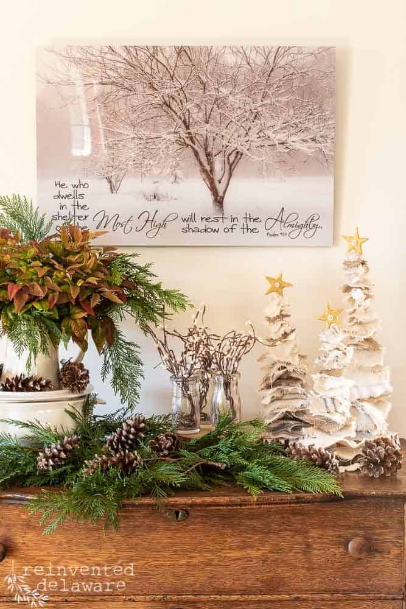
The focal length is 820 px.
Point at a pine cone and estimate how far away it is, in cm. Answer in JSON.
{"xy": [313, 455], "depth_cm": 145.0}
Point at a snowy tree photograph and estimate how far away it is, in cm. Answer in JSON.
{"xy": [188, 142], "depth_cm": 172.5}
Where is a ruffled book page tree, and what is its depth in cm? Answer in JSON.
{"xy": [334, 382], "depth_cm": 149.6}
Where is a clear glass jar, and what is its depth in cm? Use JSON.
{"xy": [185, 404], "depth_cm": 153.9}
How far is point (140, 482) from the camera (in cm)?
136.0
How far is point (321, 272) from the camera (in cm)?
175.4
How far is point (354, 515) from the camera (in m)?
1.39
